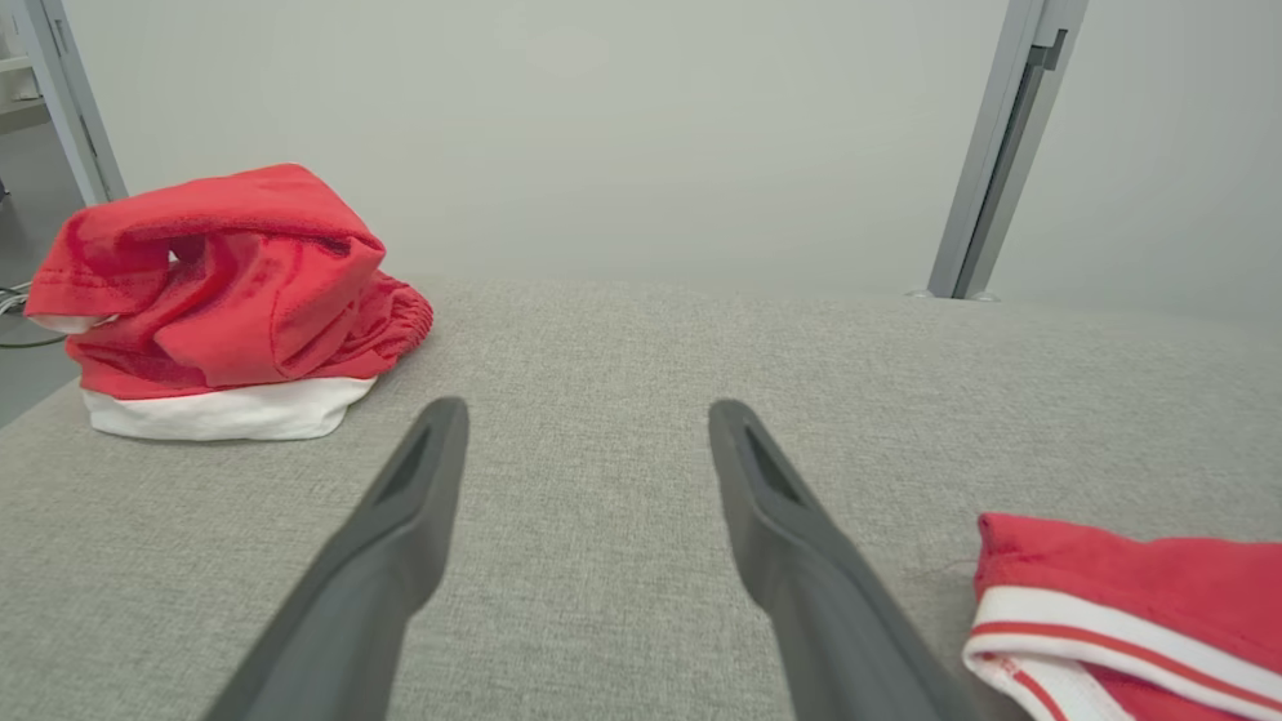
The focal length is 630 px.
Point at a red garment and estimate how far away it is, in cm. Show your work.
Position in the image: (274, 306)
Endpoints: (29, 299), (376, 266)
Size in pixels = √((376 - 29)² + (299 - 266)²) = 349 px
Physical size ≈ 14.4 cm
Distance = focal length × physical size / size in pixels = 630 × 14.4 / 349 = 26.0 cm
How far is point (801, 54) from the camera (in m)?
0.586
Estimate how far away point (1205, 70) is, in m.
0.540
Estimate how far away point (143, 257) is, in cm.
27.0
